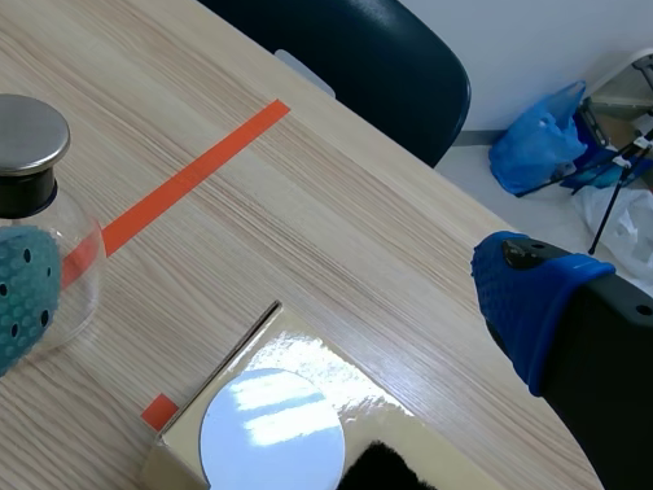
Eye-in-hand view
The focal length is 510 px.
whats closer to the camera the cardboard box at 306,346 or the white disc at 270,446 the white disc
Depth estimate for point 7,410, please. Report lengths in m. 0.292 m
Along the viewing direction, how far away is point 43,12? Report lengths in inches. 18.9 in
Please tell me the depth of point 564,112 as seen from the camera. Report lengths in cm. 173.4 cm
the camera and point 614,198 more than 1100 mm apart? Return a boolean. true
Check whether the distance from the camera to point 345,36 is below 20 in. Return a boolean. false
